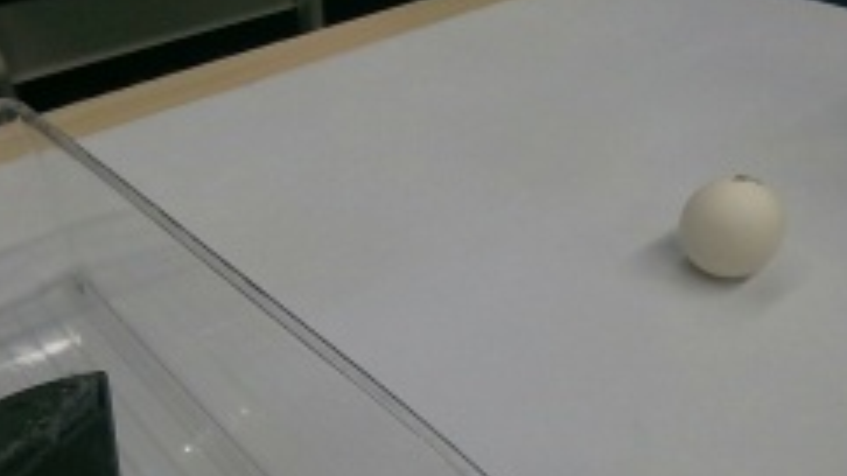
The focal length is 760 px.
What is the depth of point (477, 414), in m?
0.264
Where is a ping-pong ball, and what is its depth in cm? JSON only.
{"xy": [729, 232], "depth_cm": 29.1}
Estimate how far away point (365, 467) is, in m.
0.186
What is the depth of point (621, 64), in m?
0.485
